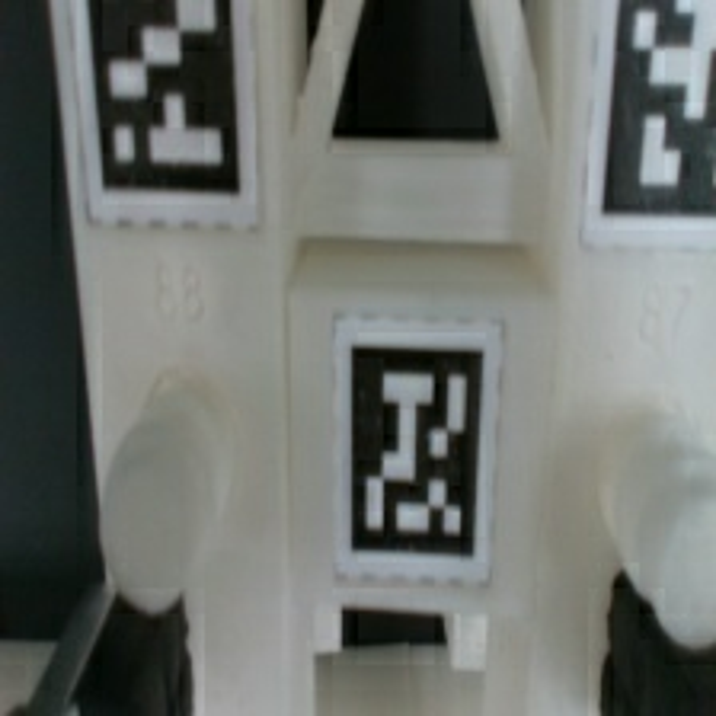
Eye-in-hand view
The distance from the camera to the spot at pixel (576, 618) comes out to 8.3 cm.
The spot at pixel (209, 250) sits 7.4 cm from the camera.
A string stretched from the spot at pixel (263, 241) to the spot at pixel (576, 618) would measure 6.1 cm.
